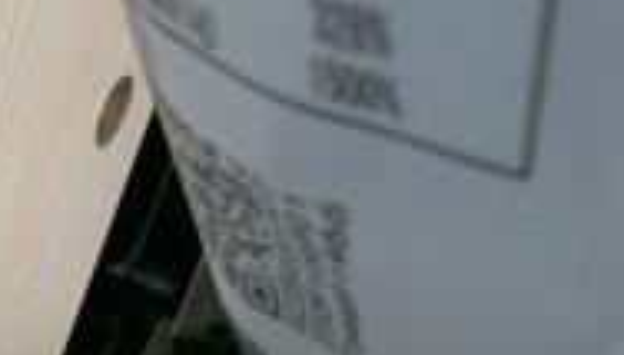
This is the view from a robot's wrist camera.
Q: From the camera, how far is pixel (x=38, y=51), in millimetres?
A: About 328mm from the camera.
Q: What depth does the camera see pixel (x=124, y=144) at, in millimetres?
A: Approximately 508mm.
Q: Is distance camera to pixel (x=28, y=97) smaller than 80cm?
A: Yep.
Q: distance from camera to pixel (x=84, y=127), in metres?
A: Maybe 0.419m.
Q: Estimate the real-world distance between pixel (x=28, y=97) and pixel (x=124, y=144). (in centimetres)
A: ~17.3cm
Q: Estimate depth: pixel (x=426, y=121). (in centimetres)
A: Its depth is about 4.7cm.
